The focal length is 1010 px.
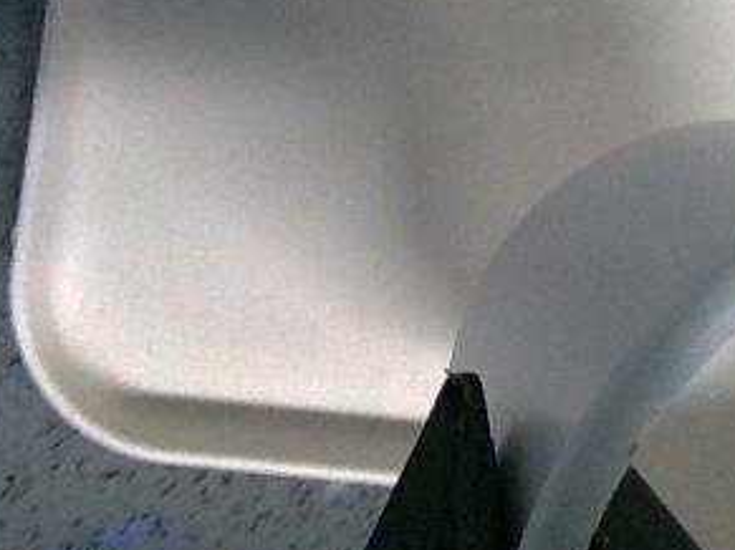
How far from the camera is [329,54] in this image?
0.660 feet

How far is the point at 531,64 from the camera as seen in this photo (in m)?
0.204

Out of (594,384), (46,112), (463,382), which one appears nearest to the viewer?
(594,384)

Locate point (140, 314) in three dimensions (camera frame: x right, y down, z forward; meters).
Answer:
(-0.044, 0.007, 0.199)

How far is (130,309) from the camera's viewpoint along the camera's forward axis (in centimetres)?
19.9

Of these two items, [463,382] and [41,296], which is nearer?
[463,382]

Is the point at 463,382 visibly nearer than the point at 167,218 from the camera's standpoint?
Yes

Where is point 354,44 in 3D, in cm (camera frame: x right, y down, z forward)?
(-0.2, -4.7, 20.2)

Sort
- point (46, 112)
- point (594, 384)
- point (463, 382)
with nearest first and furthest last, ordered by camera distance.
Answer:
point (594, 384), point (463, 382), point (46, 112)

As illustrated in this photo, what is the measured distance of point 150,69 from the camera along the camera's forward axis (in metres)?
0.198

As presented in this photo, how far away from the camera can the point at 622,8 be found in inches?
8.08

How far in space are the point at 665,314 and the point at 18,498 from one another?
0.164 m

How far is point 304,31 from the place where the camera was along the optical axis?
20.1cm

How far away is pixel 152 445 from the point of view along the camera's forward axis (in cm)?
19.6

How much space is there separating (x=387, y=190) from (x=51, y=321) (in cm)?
7.0

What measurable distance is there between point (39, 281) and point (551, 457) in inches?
5.68

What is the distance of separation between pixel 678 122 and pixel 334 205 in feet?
0.242

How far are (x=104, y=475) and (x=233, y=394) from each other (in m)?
0.029

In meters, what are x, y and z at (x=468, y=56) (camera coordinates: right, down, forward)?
(0.021, -0.045, 0.203)

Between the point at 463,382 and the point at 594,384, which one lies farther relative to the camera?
the point at 463,382

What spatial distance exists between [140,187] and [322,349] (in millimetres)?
48

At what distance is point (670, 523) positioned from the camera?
79 millimetres

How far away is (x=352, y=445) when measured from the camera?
0.201 metres
